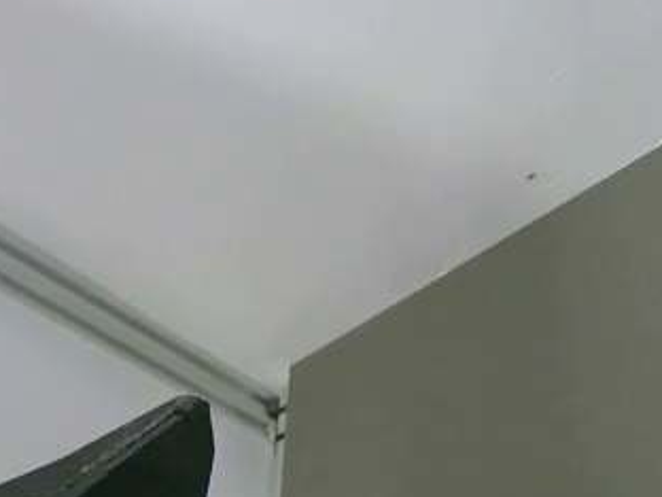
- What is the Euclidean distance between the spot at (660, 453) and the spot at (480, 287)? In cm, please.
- 22.5 cm
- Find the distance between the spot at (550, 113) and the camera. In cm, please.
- 57.4 cm
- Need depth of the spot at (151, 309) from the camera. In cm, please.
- 72.4 cm
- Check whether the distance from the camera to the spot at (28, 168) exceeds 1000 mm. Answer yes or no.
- No
